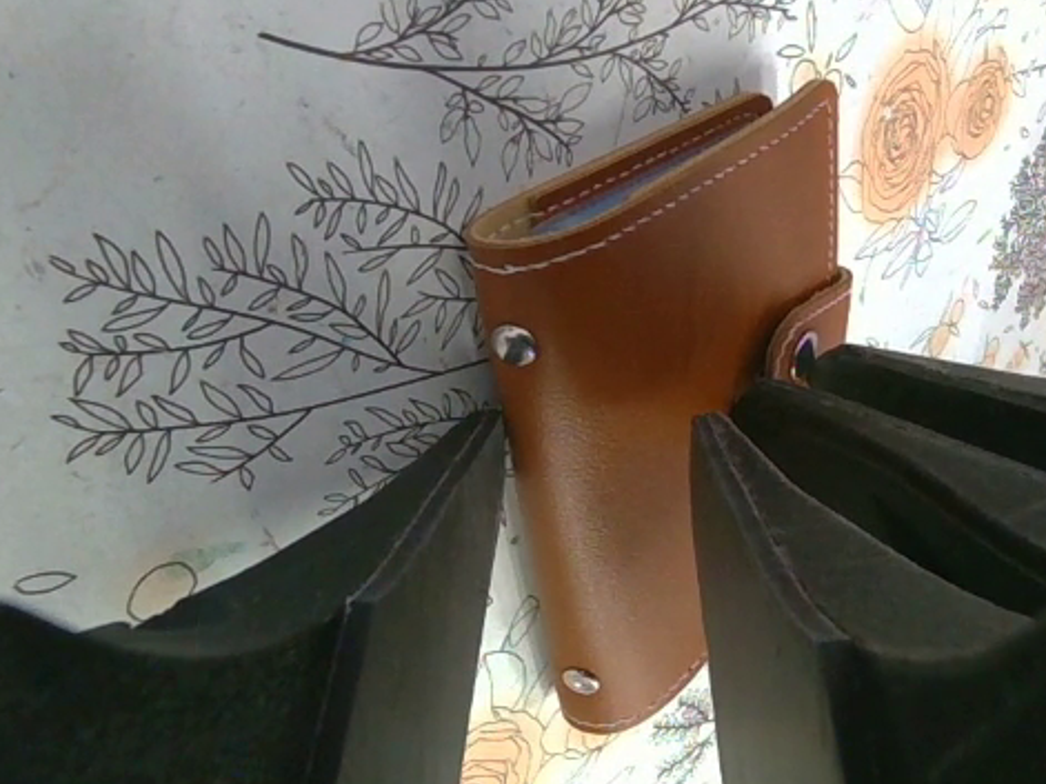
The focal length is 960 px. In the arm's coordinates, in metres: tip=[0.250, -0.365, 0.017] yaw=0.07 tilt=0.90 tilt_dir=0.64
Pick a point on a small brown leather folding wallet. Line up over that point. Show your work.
Small brown leather folding wallet: at (660, 280)
Spot straight below the gripper: (595, 428)
Error right in the image ≈ 0.011 m
Error up in the image ≈ 0.022 m
Image right, in the arm's axes = (cos(yaw), sin(yaw)) = (cos(0.07), sin(0.07)) = (0.998, 0.070)
Image up, in the arm's axes = (-sin(yaw), cos(yaw)) = (-0.070, 0.998)
Move = error right * image right + error up * image up = 0.011 * (0.998, 0.070) + 0.022 * (-0.070, 0.998) = (0.009, 0.023) m
Goal = tip + move = (0.250, -0.365) + (0.009, 0.023) = (0.259, -0.342) m
Distance to move = sqrt(0.009^2 + 0.023^2) = 0.025 m
Lined up before moving (within 0.02 m)? 0.025 >= 0.02, so no
